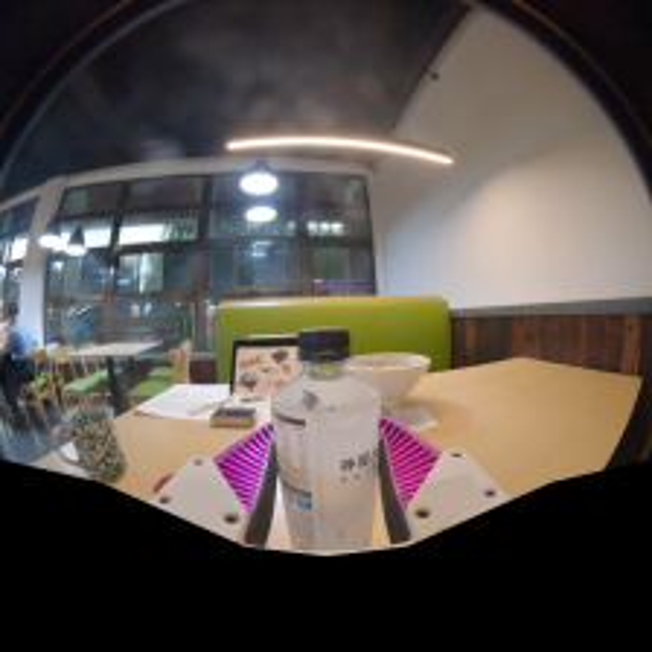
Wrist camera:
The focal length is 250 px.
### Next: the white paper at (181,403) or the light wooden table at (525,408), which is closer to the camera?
light wooden table

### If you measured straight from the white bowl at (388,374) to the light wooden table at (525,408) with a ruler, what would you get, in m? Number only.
0.312

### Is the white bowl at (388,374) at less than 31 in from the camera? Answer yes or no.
Yes

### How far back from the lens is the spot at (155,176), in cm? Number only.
233.3

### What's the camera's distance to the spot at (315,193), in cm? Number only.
298.0

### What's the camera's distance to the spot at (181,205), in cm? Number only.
259.5

